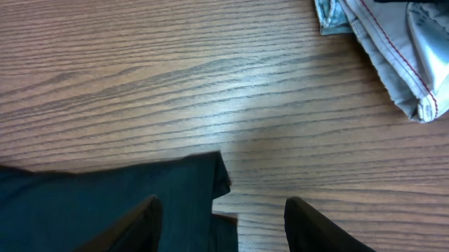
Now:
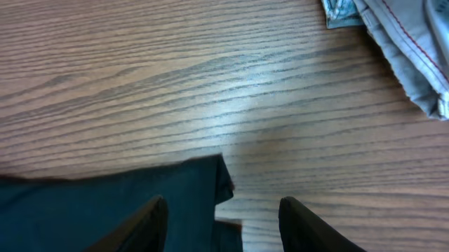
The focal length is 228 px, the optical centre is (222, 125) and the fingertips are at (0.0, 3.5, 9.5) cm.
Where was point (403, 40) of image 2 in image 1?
[387, 49]
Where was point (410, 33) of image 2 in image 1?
[394, 43]
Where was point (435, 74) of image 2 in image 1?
[415, 81]
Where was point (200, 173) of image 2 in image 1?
[198, 169]
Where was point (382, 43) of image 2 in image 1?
[369, 51]
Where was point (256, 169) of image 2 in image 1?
[251, 165]
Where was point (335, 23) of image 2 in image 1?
[328, 30]
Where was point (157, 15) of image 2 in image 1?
[159, 17]
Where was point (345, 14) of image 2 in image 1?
[337, 23]
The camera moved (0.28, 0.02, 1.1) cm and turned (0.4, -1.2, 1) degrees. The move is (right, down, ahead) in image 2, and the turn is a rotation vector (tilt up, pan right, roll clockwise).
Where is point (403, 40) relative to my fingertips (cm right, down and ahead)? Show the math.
Match in image 1: (387, 49)
Lens distortion: small
Without the rotation = (387, 49) rotated by (-0.4, 1.2, -1) degrees = (393, 47)
Shift in x = 393 − 403 = -10 px
Pixels from centre = 393 − 222 = 171 px
Depth = (focal length × move right − pixels from centre × move ahead) / shift = (228 × 0.28 − 171 × 1.1) / (-10) = (63.84 − 188.1) / (-10) = -124.26 / (-10) = 12.4 cm
Right of the camera = (x − centre x) × depth / focal length = (403 − 222) × 12.4 / 228 = 9.8 cm
Down from the camera = (y − centre y) × depth / focal length = (40 − 125) × 12.4 / 228 = -4.6 cm
From the fingertips = (right, down, depth) − fingertips = (9.8, -4.6, 12.4) − (0.0, 3.5, 9.5) = (9.8, -8.1, 2.9) cm
Between the fingers? no
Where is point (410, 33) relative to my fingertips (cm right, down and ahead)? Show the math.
Match in image 1: (394, 43)
Lens distortion: small
Without the rotation = (394, 43) rotated by (-0.4, 1.2, -1) degrees = (400, 40)
Shift in x = 400 − 410 = -10 px
Pixels from centre = 400 − 222 = 178 px
Depth = (focal length × move right − pixels from centre × move ahead) / shift = (228 × 0.28 − 178 × 1.1) / (-10) = (63.84 − 195.8) / (-10) = -131.96 / (-10) = 13.2 cm
Right of the camera = (x − centre x) × depth / focal length = (410 − 222) × 13.2 / 228 = 10.9 cm
Down from the camera = (y − centre y) × depth / focal length = (33 − 125) × 13.2 / 228 = -5.3 cm
From the fingertips = (right, down, depth) − fingertips = (10.9, -5.3, 13.2) − (0.0, 3.5, 9.5) = (10.9, -8.8, 3.7) cm
Between the fingers? no
